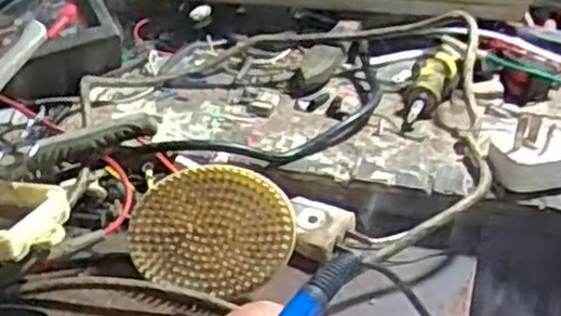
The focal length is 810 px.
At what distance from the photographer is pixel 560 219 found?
492 millimetres

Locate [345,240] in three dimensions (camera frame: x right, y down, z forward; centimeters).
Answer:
(3.8, 4.9, 48.4)

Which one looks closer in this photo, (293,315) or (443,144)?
(293,315)

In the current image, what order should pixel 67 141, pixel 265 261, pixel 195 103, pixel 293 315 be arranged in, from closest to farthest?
1. pixel 293 315
2. pixel 265 261
3. pixel 67 141
4. pixel 195 103

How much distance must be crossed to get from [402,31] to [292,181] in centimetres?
19.3

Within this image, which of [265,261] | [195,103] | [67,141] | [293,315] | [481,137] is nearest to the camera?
[293,315]

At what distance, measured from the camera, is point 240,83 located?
0.622 metres

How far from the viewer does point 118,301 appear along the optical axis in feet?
1.426

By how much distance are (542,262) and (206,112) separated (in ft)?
0.804

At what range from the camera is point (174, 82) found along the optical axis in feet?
2.043

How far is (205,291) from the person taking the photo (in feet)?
1.436

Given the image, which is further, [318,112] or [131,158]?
[318,112]

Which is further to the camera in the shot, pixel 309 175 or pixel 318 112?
pixel 318 112

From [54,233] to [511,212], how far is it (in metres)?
0.268

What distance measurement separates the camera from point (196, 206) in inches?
17.98

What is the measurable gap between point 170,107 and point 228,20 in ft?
0.481

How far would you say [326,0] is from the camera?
0.696 meters

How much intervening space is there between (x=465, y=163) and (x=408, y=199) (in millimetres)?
52

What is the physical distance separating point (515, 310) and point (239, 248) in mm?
185

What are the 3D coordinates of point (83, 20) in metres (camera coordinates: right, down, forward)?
(-0.148, -0.104, 0.600)

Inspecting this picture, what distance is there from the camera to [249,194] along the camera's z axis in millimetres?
454

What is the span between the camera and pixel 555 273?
0.501 meters

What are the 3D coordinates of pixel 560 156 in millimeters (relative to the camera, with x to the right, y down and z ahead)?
(165, 0, 500)
